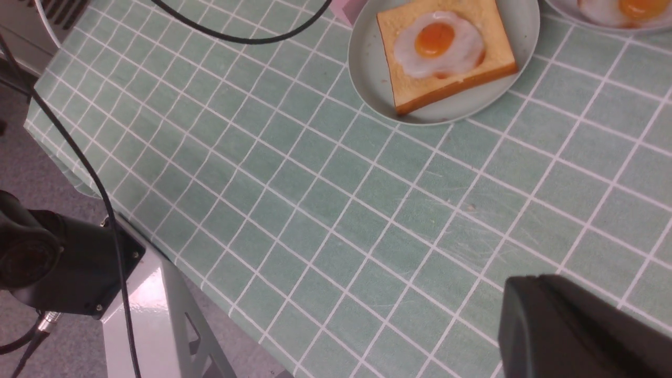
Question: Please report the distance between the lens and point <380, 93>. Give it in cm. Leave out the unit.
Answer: 49.9

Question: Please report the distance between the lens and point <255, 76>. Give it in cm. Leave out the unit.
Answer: 58.6

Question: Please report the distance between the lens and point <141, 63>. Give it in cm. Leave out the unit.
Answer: 68.7

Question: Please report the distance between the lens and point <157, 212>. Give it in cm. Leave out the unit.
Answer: 58.7

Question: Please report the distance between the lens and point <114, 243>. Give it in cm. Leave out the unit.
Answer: 55.1

